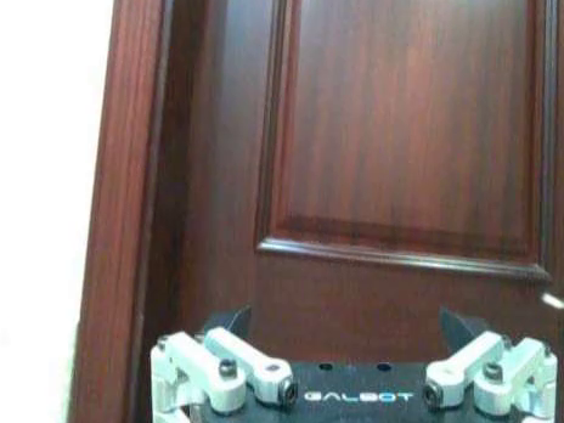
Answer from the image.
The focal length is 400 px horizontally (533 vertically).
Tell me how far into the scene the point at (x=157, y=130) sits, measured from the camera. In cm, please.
54.6
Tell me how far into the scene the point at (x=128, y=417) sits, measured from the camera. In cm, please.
52.2
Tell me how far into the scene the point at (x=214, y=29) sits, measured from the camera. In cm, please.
64.5
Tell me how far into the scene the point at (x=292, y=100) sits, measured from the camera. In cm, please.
62.4
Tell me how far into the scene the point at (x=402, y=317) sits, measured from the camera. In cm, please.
57.9
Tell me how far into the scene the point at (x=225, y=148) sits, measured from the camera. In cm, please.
63.2
